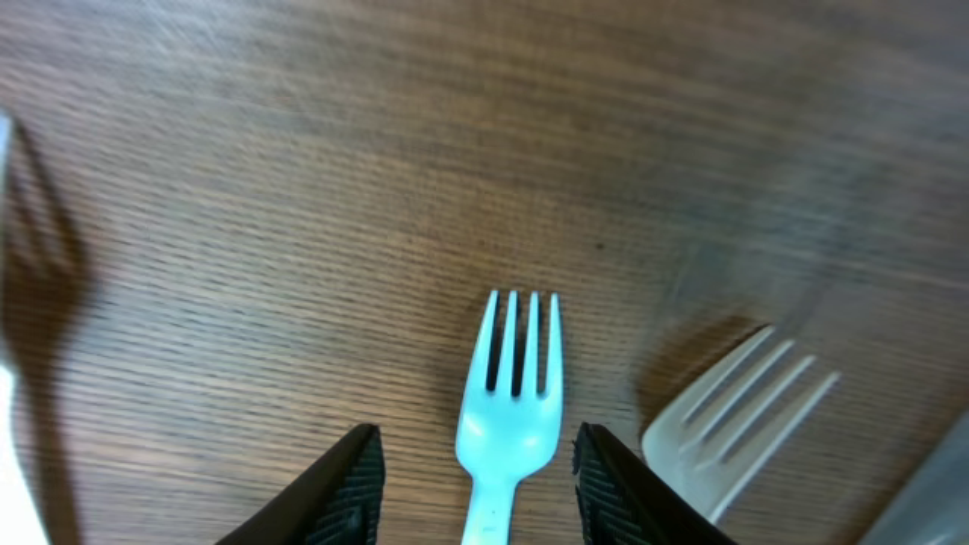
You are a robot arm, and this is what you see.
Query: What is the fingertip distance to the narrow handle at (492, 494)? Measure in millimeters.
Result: The narrow handle at (492, 494) is 46 millimeters away.
